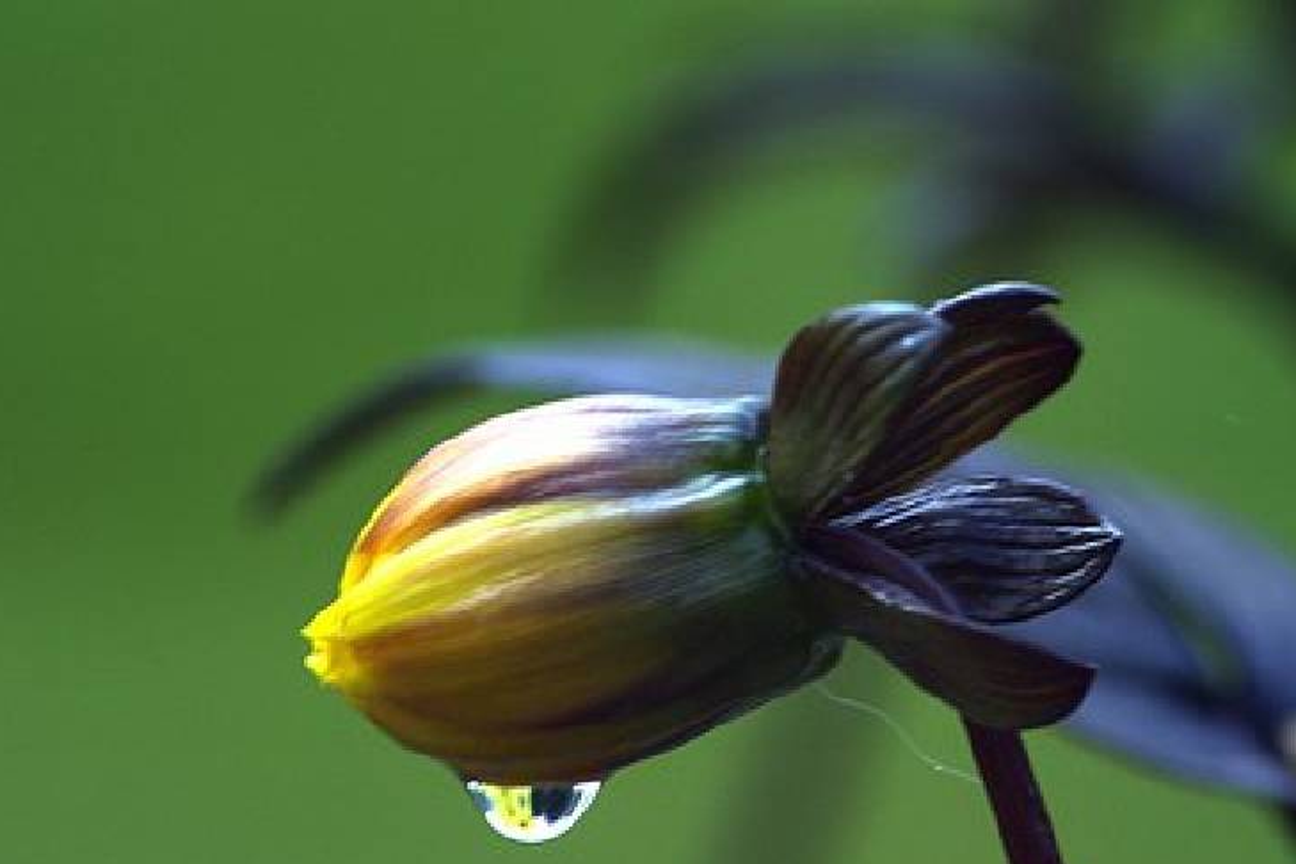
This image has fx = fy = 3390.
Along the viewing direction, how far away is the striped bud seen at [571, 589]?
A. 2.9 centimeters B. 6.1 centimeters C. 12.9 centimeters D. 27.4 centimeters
C
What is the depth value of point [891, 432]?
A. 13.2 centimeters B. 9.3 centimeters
A
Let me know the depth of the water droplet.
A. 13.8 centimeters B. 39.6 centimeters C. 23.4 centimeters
A
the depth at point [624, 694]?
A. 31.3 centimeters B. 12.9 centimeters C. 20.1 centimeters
B
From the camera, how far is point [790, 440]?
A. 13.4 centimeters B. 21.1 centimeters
A
